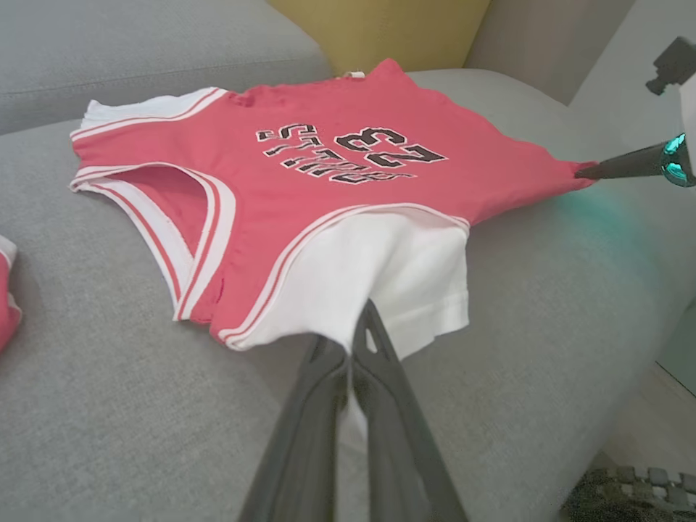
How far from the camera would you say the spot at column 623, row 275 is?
35 centimeters.
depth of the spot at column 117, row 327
20 centimeters.
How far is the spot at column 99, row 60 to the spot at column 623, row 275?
67 centimeters.
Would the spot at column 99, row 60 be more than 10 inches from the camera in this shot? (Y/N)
Y.
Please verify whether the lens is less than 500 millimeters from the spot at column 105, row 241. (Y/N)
Y.
